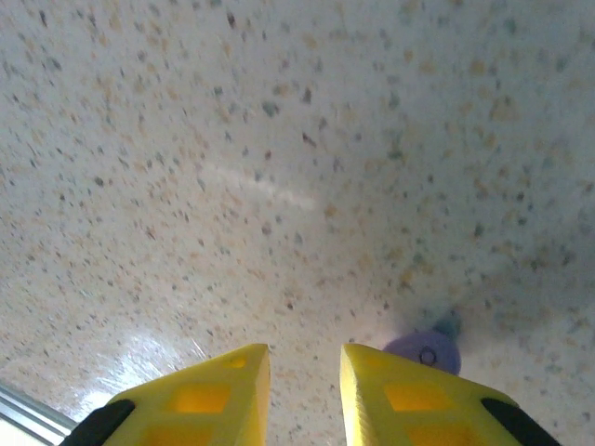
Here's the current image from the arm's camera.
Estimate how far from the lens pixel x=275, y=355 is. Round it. 5 inches
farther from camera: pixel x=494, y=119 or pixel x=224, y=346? pixel x=224, y=346
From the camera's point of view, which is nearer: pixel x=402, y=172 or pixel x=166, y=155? pixel x=402, y=172
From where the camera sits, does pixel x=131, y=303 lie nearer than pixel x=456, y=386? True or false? false
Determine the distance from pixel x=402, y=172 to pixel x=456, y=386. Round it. 2 inches
